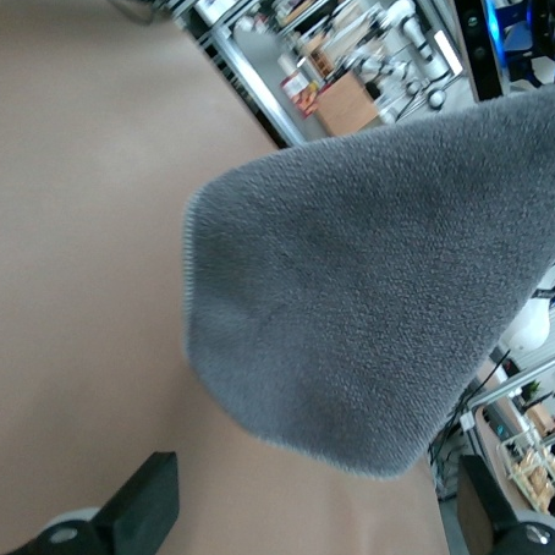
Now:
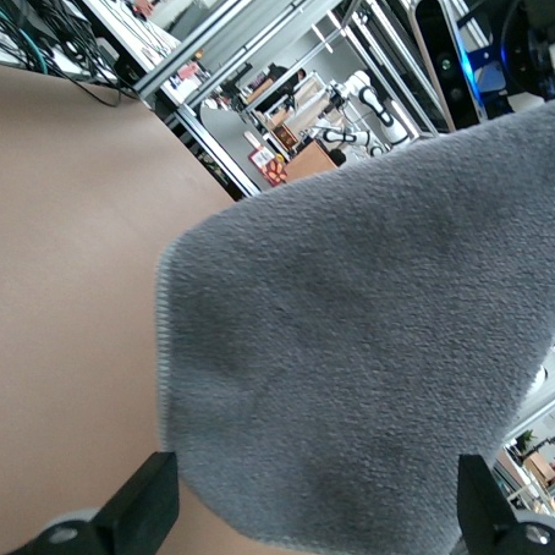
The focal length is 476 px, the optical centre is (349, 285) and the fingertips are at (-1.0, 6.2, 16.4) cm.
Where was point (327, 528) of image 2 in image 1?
[310, 435]
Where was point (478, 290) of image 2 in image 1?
[457, 254]
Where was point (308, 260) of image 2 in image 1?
[310, 216]
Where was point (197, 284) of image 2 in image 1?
[216, 229]
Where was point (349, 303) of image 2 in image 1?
[344, 255]
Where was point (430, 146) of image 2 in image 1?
[426, 122]
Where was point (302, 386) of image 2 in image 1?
[300, 320]
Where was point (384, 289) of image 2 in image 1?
[375, 245]
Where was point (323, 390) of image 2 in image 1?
[317, 325]
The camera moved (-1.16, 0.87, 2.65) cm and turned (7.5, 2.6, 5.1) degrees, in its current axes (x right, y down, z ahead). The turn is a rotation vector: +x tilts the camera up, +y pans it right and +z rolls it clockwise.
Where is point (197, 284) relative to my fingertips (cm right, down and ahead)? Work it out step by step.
In image 1: (216, 229)
Lens distortion: small, but the parallax is too slight for a reliable depth
Estimated depth ≈ 17.8 cm
Right of the camera = (x − centre x) × depth ÷ focal length = (197 − 349) × 17.8 ÷ 476 = -5.7 cm
Down from the camera = (y − centre y) × depth ÷ focal length = (284 − 285) × 17.8 ÷ 476 = 0.0 cm
From the fingertips = (right, down, depth) − fingertips = (-5.7, 0.0, 17.8) − (-1.0, 6.2, 16.4) = (-4.7, -6.2, 1.4) cm
If I closed now, would that point be between the fingertips? no
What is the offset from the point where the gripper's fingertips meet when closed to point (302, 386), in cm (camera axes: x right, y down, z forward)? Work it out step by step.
In image 1: (300, 320)
Lens distortion: small
Without the rotation = (300, 320) rotated by (-7.5, -2.6, -5.1) degrees = (283, 389)
Disparity in x = 283 − 302 = -19 px
Pixels from centre = 283 − 349 = -66 px
Depth = (focal length × move right − pixels from centre × move ahead) ÷ disparity = (476 × (-1.16) − (-66) × 2.65) ÷ (-19) = (-552.16 − (-174.9)) ÷ (-19) = -377.26 ÷ (-19) = 19.9 cm
Right of the camera = (x − centre x) × depth ÷ focal length = (302 − 349) × 19.9 ÷ 476 = -2.0 cm
Down from the camera = (y − centre y) × depth ÷ focal length = (386 − 285) × 19.9 ÷ 476 = 4.2 cm
From the fingertips = (right, down, depth) − fingertips = (-2.0, 4.2, 19.9) − (-1.0, 6.2, 16.4) = (-1.0, -2.0, 3.5) cm
If I closed now, would that point be between the fingertips? no
